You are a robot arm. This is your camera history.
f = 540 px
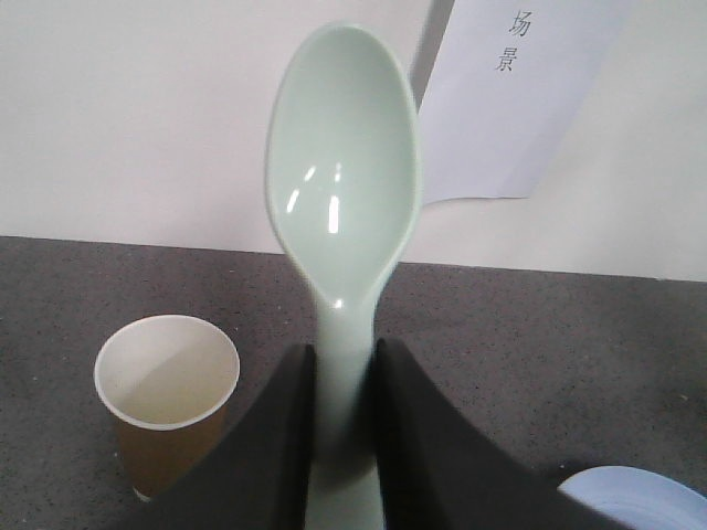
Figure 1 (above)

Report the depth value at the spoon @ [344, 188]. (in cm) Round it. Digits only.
13
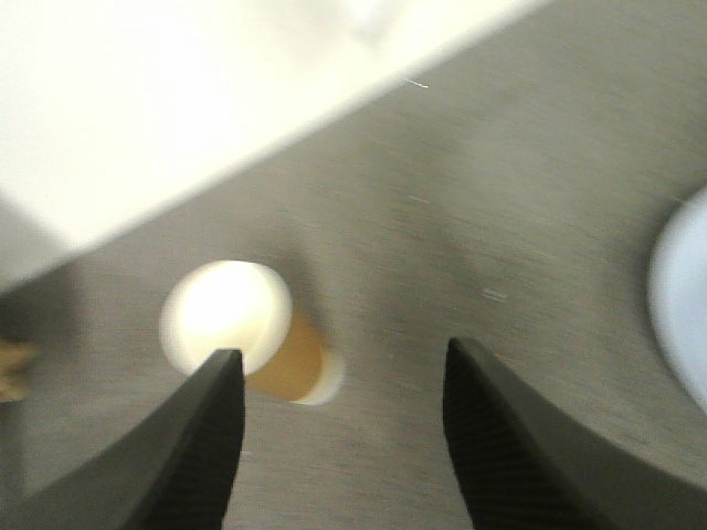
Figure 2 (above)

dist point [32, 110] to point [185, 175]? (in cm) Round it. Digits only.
16
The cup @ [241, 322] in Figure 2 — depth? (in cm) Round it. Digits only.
36
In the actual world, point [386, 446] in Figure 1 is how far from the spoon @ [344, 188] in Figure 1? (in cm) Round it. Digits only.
6
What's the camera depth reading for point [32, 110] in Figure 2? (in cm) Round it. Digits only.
52
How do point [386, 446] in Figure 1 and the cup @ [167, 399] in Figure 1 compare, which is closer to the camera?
point [386, 446] in Figure 1
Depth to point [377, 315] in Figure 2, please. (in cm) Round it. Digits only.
46
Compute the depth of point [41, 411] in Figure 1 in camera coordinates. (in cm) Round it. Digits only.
45
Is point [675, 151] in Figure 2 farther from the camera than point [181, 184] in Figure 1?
Nope
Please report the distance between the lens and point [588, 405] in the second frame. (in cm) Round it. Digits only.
37
